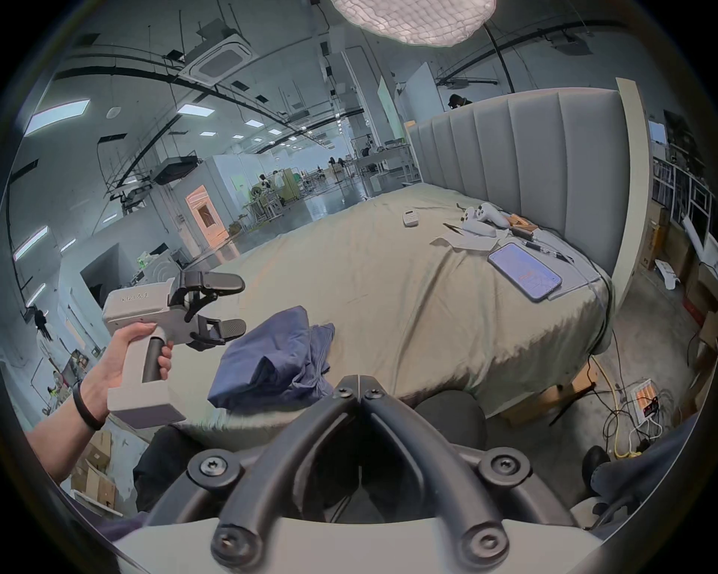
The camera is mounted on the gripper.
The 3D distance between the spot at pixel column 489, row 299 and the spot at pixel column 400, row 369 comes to 7.7 inches.
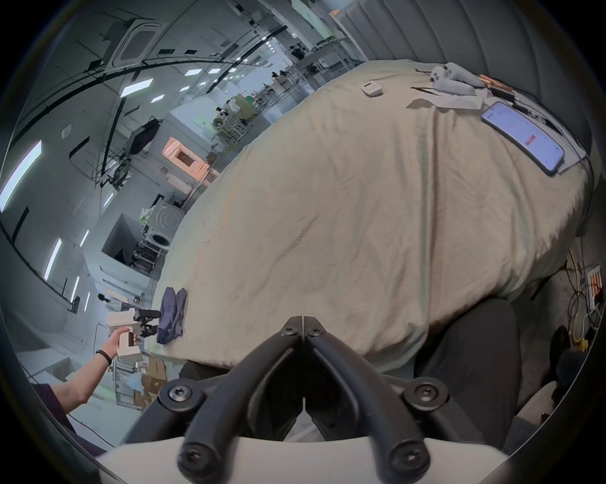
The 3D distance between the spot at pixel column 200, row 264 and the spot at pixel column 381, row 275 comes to 21.5 inches.
